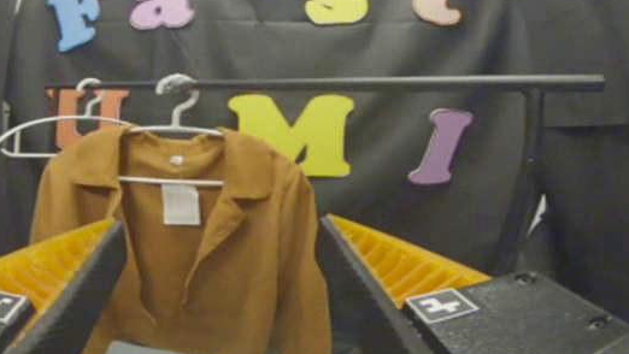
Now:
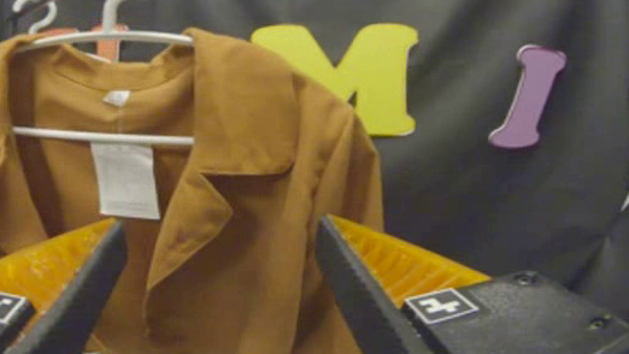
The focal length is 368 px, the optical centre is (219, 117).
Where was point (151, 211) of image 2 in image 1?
[195, 220]
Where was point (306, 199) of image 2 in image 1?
[278, 211]
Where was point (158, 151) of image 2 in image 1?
[199, 188]
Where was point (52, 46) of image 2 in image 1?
[139, 132]
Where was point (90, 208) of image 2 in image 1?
[157, 220]
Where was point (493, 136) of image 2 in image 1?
[411, 176]
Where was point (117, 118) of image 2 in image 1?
[178, 171]
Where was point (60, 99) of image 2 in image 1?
[144, 160]
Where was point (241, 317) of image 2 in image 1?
[242, 281]
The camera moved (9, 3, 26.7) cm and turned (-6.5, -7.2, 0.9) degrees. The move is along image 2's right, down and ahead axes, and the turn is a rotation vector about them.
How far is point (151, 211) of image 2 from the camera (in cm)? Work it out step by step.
Same point in image 1: (195, 220)
Lens distortion: too large to triangulate
Estimated depth ≈ 28.4 cm
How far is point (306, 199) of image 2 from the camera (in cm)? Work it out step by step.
Same point in image 1: (278, 211)
Lens distortion: too large to triangulate
Estimated depth ≈ 25.6 cm
